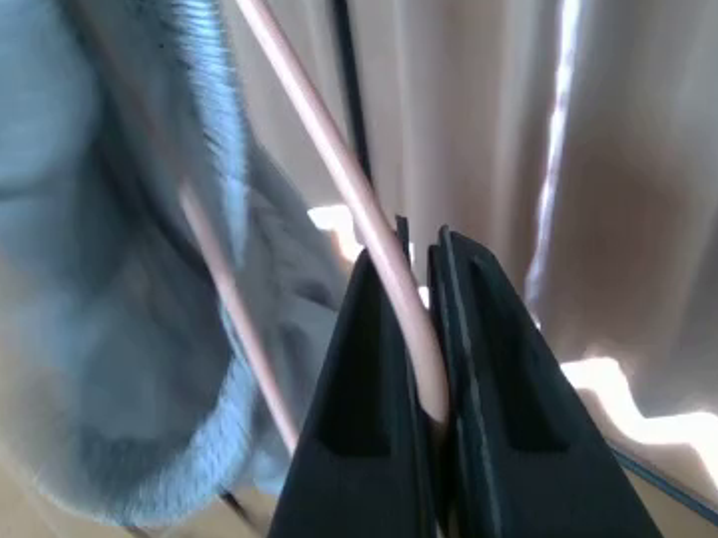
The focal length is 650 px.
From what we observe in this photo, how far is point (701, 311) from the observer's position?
78.9cm

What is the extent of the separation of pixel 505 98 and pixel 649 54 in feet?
0.524

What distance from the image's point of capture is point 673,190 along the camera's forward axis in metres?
0.686

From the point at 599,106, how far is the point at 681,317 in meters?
0.334

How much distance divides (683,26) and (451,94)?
0.258 meters

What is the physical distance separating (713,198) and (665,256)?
0.394 ft

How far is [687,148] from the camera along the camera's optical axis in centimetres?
63.8

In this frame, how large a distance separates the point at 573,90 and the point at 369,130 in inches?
11.95

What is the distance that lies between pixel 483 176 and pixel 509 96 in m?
0.149

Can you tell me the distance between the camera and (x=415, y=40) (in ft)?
2.291

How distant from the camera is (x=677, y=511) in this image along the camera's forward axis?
0.963 metres

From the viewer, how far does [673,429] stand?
101.3 cm

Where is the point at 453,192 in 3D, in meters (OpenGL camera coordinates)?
(0.130, 0.105, -0.883)

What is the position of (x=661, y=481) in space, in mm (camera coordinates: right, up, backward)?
(472, -332, -982)

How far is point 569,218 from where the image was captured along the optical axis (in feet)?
2.644

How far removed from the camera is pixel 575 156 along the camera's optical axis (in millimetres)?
723

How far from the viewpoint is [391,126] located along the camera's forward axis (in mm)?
836

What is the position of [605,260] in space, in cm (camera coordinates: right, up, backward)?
(32.3, 1.2, -83.6)
